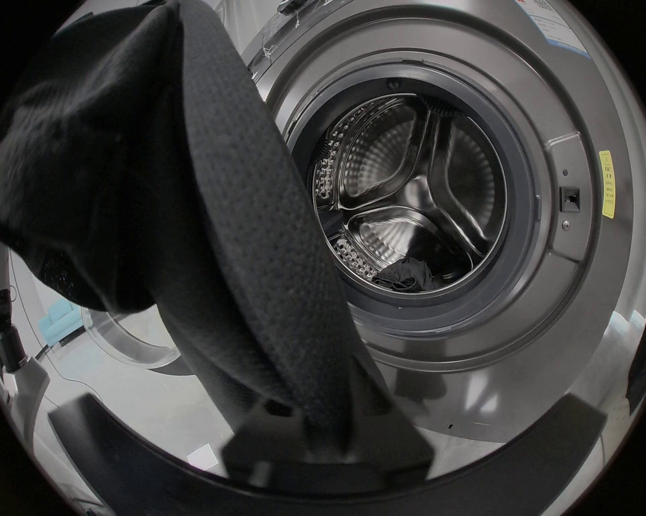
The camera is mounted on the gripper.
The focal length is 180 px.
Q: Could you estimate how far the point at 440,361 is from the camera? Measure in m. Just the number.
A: 0.186
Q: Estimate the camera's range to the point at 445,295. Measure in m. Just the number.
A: 0.214
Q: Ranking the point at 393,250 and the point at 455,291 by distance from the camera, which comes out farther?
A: point at 393,250
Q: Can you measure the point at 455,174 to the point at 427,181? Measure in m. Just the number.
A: 0.068
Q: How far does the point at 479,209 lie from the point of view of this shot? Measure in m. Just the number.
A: 0.308
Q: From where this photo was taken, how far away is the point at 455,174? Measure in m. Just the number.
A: 0.315
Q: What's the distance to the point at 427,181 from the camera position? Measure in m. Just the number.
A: 0.352
